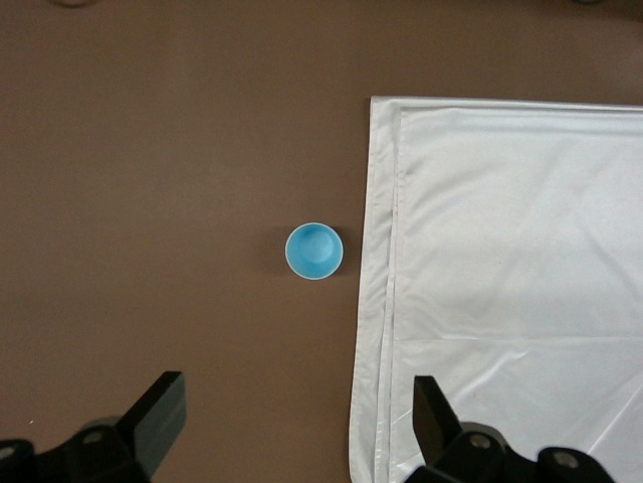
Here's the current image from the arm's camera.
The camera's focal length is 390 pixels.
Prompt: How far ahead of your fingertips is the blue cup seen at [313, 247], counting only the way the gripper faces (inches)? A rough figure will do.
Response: 17 in

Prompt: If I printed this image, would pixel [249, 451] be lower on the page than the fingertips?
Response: Yes

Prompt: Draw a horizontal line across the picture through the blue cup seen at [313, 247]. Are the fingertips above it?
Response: No

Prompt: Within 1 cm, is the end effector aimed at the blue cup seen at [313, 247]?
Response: No

